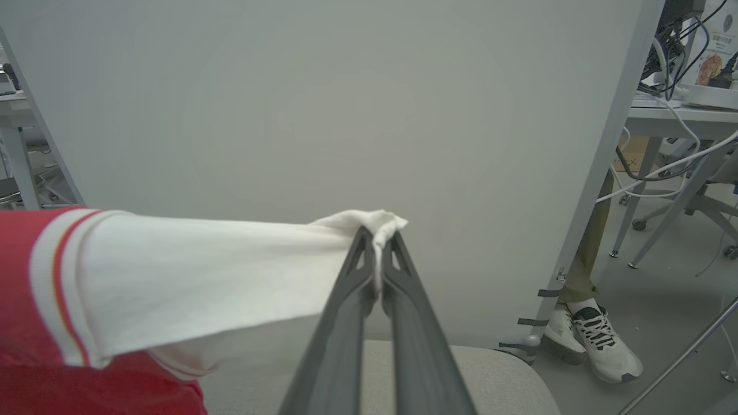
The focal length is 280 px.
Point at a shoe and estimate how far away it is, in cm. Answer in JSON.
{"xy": [616, 363], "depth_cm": 71.7}
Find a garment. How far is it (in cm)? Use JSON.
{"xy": [578, 291], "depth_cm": 81.9}
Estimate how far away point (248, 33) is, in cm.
46.6
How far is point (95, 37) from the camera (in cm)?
51.3
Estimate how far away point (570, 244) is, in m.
0.546
